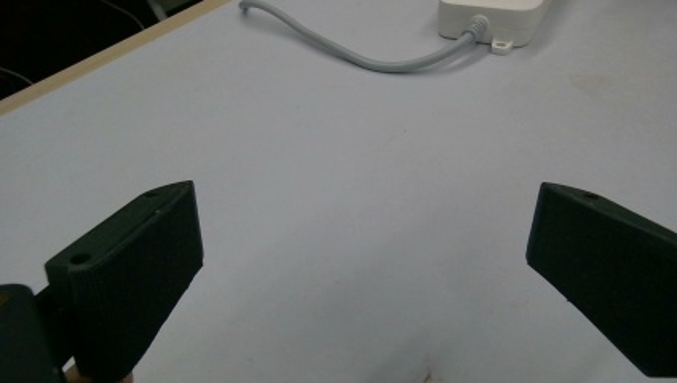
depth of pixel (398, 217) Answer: approx. 18.1 centimeters
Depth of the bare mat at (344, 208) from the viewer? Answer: approx. 19.0 centimeters
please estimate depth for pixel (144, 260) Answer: approx. 7.0 centimeters
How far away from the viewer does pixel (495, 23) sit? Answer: approx. 23.8 centimeters
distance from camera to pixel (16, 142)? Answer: approx. 28.6 centimeters
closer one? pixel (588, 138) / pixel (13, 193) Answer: pixel (588, 138)
